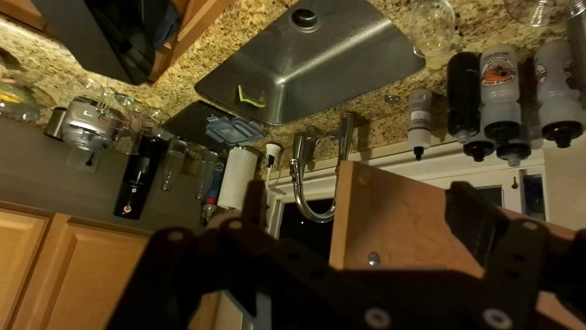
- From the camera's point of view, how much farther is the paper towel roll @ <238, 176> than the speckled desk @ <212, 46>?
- 0.666 meters.
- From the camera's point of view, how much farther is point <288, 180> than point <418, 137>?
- 0.600 meters.
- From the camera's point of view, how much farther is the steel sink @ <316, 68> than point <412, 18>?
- 0.601 meters.
